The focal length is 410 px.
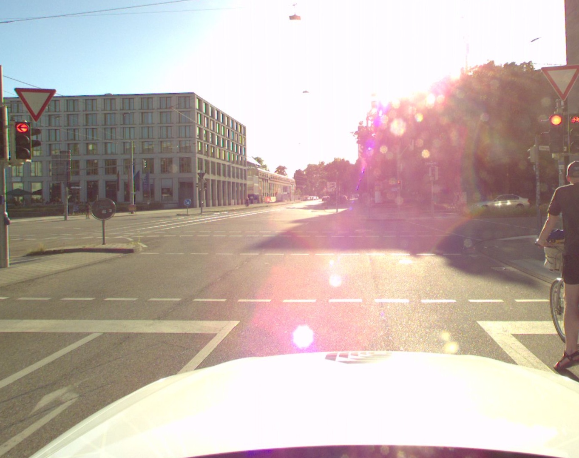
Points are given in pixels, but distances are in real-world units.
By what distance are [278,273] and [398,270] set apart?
2547 mm

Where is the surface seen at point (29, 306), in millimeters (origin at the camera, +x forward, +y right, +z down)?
(6894, -3746, 1091)

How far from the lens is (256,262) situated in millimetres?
10289

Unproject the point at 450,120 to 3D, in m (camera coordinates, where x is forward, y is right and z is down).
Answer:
(41.42, 17.36, -11.47)

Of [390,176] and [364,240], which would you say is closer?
[364,240]

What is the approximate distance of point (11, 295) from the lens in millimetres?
7615

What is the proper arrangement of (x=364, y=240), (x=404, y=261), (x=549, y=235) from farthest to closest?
1. (x=364, y=240)
2. (x=404, y=261)
3. (x=549, y=235)

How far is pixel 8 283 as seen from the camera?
8462 mm

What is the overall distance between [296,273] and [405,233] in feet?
31.0

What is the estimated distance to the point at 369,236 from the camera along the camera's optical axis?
1608 cm

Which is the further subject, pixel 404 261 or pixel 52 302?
pixel 404 261

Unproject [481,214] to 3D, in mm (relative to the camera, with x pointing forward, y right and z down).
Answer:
(22924, 11365, -807)

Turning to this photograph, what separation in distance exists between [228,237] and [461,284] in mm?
11097

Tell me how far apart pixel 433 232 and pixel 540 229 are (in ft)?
43.6

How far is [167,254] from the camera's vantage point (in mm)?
11993

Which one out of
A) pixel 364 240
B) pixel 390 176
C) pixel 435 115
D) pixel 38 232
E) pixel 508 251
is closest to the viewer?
pixel 508 251

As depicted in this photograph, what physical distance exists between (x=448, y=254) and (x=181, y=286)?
6.91 metres

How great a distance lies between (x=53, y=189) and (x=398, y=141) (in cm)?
7129

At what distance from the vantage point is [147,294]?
719 cm

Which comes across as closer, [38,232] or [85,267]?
[85,267]

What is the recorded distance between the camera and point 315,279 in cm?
800

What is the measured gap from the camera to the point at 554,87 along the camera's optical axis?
25.1 feet

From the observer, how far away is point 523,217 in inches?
861
